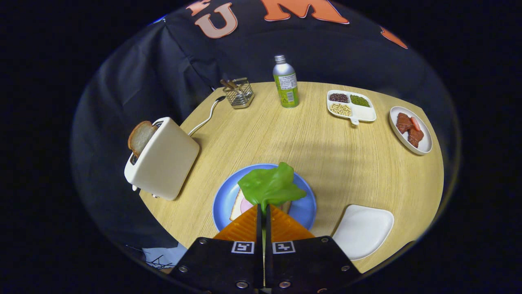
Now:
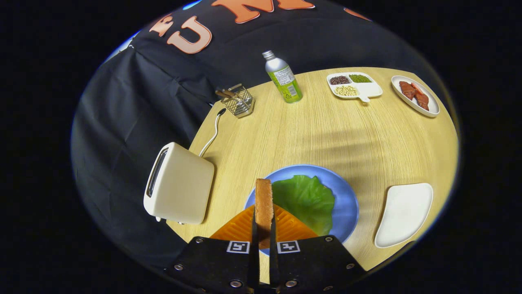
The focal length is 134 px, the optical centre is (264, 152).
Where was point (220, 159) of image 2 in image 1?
[206, 142]
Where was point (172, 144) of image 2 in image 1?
[167, 119]
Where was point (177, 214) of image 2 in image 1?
[153, 186]
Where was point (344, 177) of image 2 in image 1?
[311, 186]
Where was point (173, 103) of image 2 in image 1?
[178, 79]
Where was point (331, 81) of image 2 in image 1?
[330, 97]
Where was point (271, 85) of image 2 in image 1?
[274, 86]
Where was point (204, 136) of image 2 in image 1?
[198, 117]
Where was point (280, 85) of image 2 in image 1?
[280, 89]
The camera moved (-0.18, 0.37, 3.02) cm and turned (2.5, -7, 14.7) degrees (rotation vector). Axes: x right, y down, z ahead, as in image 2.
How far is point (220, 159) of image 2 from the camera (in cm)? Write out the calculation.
Match in image 1: (206, 142)
Lens distortion: small
Without the rotation = (206, 142) rotated by (-2.5, 7, -14.7) degrees = (225, 160)
Parallax in x = 225 − 220 = 5 px, too small to triangulate
Estimated depth ≈ 41.0 cm
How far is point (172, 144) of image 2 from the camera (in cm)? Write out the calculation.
Match in image 1: (167, 119)
Lens distortion: too large to triangulate
Estimated depth ≈ 27.0 cm
